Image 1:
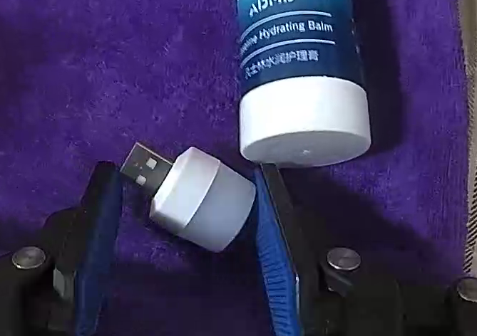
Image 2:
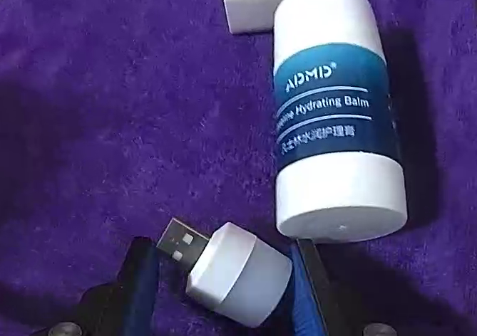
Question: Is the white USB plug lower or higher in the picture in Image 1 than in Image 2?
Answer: Higher.

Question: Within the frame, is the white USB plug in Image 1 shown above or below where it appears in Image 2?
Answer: Above.

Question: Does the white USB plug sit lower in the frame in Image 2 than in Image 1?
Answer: Yes.

